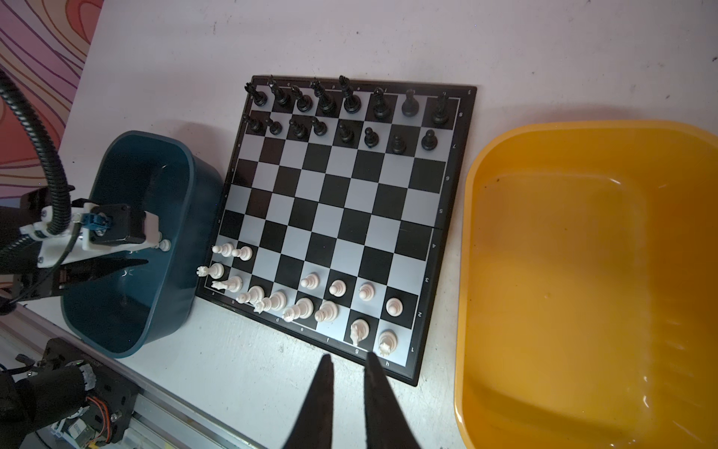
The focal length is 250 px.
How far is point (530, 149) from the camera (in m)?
0.21
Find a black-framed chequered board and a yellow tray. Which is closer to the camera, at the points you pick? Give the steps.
Black-framed chequered board: pixel (335, 209), depth ≈ 28.3 cm
Yellow tray: pixel (587, 347), depth ≈ 21.5 cm
Compare the depths: 21.5 < 28.3
Answer: yellow tray
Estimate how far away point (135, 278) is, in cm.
37.6
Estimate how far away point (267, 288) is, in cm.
29.4
